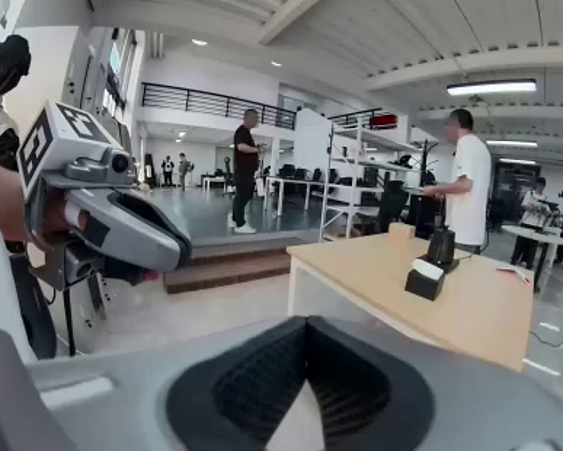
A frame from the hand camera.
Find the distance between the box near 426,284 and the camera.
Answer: 0.63 m
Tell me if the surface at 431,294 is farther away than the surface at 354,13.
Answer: no
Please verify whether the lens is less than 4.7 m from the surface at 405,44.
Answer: yes
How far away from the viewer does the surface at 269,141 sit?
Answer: 7.52 m
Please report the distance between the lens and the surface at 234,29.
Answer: 1.95 m
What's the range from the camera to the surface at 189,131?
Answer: 7.00 m
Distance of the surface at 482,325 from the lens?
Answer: 0.47 m
